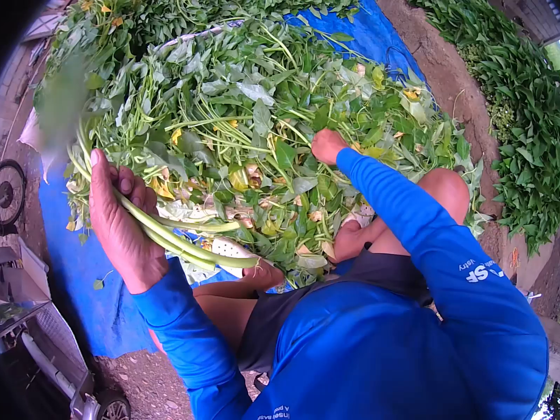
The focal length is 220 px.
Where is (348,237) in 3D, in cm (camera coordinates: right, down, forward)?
(20.6, 8.2, 62.4)

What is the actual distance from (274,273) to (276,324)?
26.8 cm

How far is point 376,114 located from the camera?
1.976 feet

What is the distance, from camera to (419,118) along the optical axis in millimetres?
618

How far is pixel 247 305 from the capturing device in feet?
1.327

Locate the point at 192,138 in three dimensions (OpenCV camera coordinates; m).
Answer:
(-0.249, -0.201, 0.551)

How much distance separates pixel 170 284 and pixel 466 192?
0.532 meters

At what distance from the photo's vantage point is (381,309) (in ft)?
0.943

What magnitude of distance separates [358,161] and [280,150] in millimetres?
256

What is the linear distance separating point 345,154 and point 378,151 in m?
0.271

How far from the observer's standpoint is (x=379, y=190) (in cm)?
35.4

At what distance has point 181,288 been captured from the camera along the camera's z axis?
0.820 feet

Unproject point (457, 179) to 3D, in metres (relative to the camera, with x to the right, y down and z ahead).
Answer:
(0.338, -0.063, 0.307)

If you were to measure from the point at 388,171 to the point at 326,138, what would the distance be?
6.85 inches

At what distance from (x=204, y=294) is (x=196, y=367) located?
0.147 m

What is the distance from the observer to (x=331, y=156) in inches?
18.12

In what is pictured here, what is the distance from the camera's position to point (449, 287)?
0.174m

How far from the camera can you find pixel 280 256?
71.9 cm

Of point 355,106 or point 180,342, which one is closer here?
point 180,342

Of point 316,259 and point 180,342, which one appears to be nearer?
point 180,342
